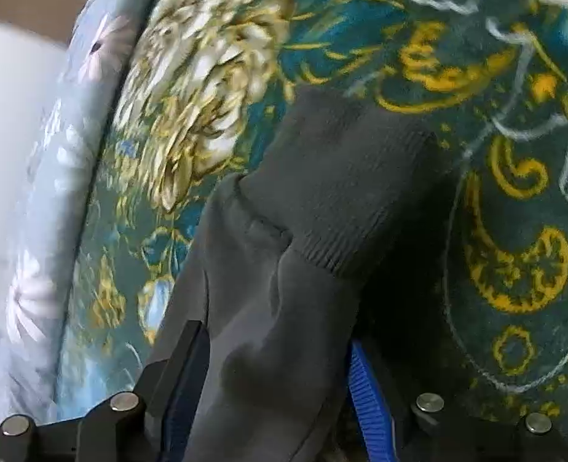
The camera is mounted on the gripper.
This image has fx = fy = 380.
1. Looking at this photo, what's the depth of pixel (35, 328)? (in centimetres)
53.8
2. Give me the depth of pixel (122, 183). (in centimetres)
44.9
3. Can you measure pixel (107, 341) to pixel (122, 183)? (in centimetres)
19.8
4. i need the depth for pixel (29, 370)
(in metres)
0.550
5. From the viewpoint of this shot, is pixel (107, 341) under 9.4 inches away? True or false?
false
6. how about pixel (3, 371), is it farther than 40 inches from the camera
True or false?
false
